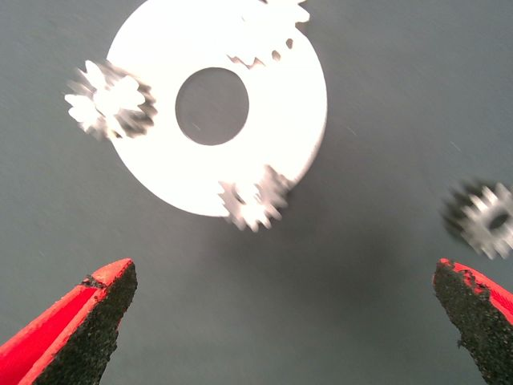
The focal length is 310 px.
the smaller gear at (113, 107) real width (mm) = 57
the smaller gear at (113, 107) to the larger gear at (486, 226) straight line (mm) = 237
